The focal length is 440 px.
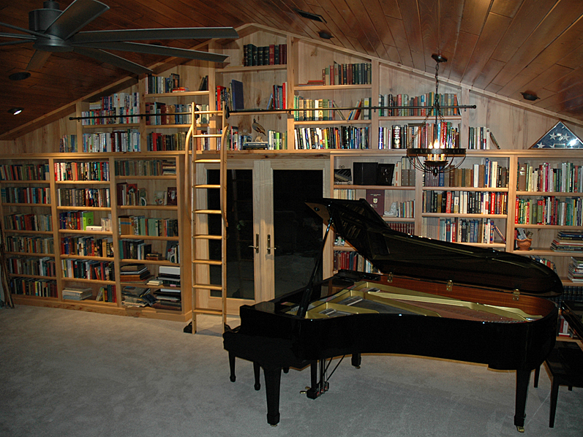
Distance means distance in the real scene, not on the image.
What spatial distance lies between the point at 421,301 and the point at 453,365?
1.03 meters

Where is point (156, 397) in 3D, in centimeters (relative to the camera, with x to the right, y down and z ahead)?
(-111, 147, 368)

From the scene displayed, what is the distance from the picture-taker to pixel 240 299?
551cm

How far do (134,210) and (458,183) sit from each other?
4120 mm

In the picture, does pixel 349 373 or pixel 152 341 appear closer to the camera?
pixel 349 373

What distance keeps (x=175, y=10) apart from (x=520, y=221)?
392cm

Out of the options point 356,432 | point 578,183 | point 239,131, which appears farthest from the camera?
point 239,131

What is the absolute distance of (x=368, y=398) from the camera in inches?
142

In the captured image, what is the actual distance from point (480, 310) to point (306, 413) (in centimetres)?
156

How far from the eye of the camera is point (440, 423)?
3237 mm

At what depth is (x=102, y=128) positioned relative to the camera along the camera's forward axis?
233 inches

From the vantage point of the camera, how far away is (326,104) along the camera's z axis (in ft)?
16.0

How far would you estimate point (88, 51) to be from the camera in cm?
237

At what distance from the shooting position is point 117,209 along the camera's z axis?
5.63 metres

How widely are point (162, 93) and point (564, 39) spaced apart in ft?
14.4

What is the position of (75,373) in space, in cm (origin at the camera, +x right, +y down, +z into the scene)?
(-199, 143, 413)

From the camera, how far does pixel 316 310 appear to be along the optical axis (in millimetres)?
3386

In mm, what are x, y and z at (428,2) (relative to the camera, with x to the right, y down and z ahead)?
(704, -1111, 2272)

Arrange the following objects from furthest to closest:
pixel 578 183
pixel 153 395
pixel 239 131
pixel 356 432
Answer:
pixel 239 131 → pixel 578 183 → pixel 153 395 → pixel 356 432

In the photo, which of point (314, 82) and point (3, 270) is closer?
point (314, 82)

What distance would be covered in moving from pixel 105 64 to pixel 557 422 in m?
5.25

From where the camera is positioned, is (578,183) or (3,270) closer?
(578,183)

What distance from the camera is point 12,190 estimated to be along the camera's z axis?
6.10 meters
